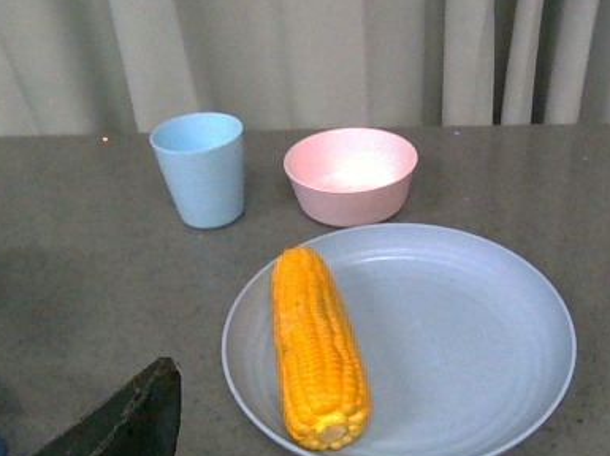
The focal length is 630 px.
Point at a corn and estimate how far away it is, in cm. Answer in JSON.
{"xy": [325, 388], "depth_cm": 33.6}
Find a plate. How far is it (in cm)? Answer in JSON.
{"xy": [461, 326], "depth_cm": 43.1}
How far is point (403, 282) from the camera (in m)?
0.470
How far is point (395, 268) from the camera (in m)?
0.483
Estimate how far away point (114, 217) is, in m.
0.561
